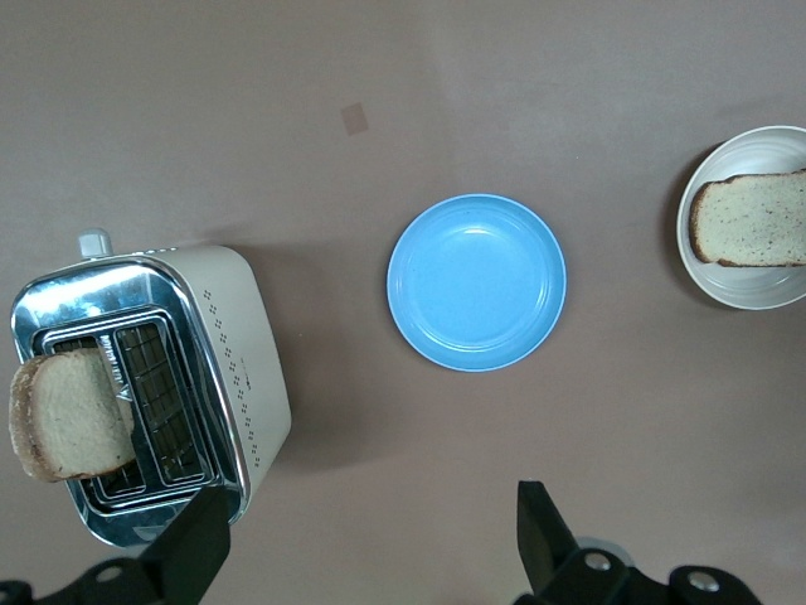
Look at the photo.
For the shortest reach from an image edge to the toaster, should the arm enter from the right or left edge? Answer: left
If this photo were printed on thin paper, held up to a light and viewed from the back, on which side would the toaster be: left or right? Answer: right
